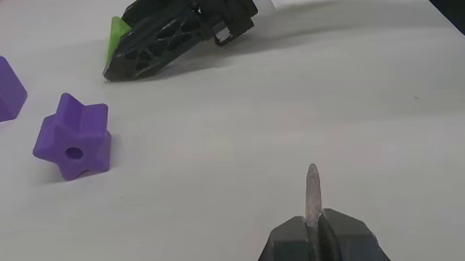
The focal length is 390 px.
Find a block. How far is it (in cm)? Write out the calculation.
Pixel: (74, 137)
Edge pixels: (65, 179), (86, 106)
Apparent span = √((86 - 65)² + (179 - 106)²) = 76 px
Physical span ≈ 3.8 cm
Depth = focal length × physical span / apparent span = 390 × 3.8 / 76 = 19.5 cm
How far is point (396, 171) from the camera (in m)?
0.171
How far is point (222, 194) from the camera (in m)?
0.173
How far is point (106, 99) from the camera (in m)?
0.241
